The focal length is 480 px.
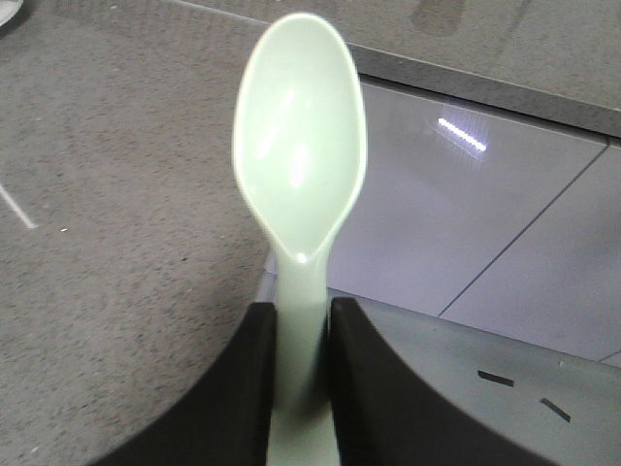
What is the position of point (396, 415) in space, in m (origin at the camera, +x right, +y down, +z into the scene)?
(0.014, 0.030, 0.071)

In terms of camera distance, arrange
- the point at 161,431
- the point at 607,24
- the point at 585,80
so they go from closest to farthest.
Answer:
the point at 161,431, the point at 585,80, the point at 607,24

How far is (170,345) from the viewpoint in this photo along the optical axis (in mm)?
377

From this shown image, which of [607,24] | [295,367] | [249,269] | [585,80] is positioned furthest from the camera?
[607,24]

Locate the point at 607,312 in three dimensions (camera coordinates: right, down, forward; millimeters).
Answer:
(637, 211, 996)

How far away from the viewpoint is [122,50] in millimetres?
562

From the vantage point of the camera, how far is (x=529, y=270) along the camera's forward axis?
37.23 inches

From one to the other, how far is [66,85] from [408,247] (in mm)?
690

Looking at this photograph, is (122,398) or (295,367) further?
(122,398)

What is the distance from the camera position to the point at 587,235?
822 mm

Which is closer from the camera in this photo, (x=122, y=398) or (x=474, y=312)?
(x=122, y=398)

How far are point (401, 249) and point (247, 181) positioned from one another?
0.90 m

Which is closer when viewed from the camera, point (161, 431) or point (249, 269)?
point (161, 431)

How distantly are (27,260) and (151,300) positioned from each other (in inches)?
4.35

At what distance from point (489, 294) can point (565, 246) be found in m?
0.23

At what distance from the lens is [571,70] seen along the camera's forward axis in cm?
63.7

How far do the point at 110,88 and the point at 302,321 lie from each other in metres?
0.49

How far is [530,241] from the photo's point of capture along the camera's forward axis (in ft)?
2.86

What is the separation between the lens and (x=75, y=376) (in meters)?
0.36

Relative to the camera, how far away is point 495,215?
0.84 meters

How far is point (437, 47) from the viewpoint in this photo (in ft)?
2.07

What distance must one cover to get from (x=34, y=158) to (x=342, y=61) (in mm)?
435

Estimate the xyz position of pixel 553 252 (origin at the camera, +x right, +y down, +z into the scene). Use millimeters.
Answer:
(466, 78, 885)
